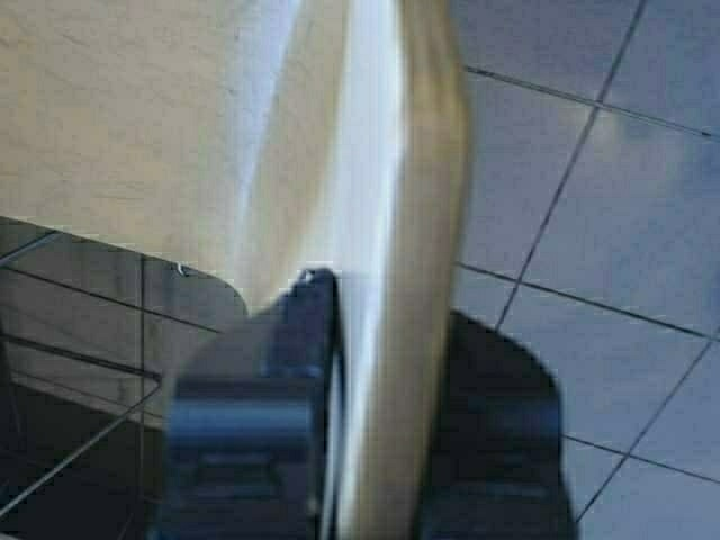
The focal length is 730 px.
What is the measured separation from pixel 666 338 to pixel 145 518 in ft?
3.657

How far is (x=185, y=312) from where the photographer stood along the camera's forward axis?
1.214 m

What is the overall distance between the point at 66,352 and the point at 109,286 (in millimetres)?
211

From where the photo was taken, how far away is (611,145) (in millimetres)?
923

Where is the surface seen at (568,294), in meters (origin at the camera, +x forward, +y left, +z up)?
(1.075, -0.266, -0.061)

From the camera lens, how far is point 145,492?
5.063ft

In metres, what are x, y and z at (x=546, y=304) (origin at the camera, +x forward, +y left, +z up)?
(1.093, -0.237, -0.077)

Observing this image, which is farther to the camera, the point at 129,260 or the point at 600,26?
the point at 129,260

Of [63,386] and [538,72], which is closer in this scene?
[538,72]

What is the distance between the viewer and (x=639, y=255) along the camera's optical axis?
1014mm

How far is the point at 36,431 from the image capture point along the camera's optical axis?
1471 mm

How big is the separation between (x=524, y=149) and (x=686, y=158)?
0.665ft

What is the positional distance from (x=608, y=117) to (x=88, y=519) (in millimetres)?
1279

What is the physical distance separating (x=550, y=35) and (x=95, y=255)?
0.773 meters

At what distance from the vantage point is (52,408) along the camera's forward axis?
1.419 metres

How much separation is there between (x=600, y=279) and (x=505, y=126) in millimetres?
280

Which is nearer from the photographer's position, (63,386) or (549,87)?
(549,87)

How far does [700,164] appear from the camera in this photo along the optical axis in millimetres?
920

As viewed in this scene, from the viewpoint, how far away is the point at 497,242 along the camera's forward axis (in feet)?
3.411

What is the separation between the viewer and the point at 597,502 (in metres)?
1.348

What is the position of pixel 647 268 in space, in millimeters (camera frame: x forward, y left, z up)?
(1024, -365, -21)
